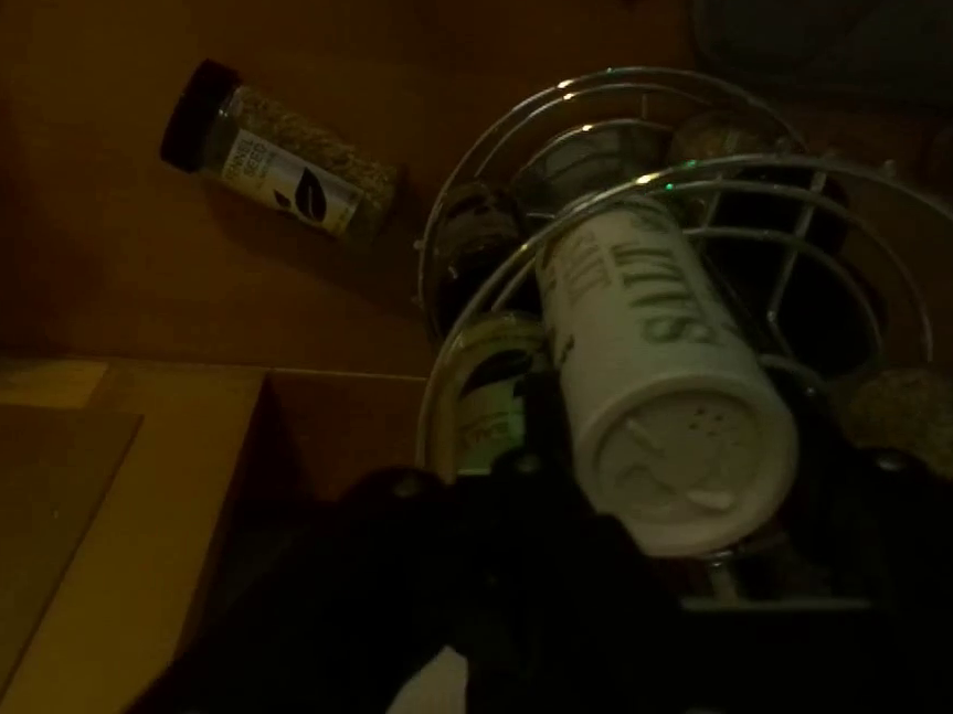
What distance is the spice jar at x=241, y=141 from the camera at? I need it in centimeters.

31.2 centimeters

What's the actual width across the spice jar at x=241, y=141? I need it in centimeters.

3.8 centimeters

